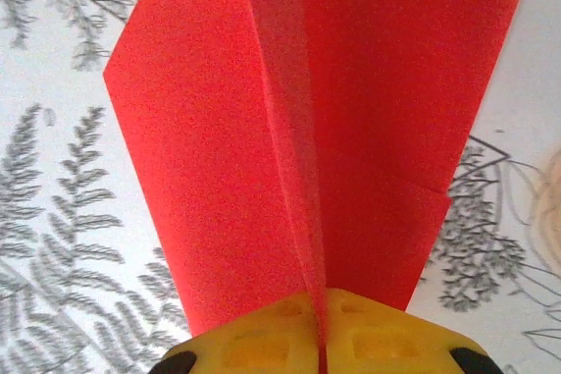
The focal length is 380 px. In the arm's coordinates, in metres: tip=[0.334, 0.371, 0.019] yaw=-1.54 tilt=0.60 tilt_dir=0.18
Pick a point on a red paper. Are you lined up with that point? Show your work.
Red paper: pixel (297, 74)
Where the gripper would land, going straight down: (321, 307)
Offset right in the picture ~ -0.004 m
Offset up in the picture ~ 0.058 m
Picture right, in the arm's axes = (cos(yaw), sin(yaw)) = (cos(-1.54), sin(-1.54)) = (0.031, -1.000)
Picture up, in the arm's axes = (-sin(yaw), cos(yaw)) = (1.000, 0.031)
Move = offset right * picture right + offset up * picture up = -0.004 * (0.031, -1.000) + 0.058 * (1.000, 0.031) = (0.058, 0.006) m
Goal = tip + move = (0.334, 0.371) + (0.058, 0.006) = (0.392, 0.377) m
Length of the move = sqrt(0.058**2 + 0.006**2) = 0.058 m
Lined up (within 0.02 m)? 0.058 >= 0.02, so no
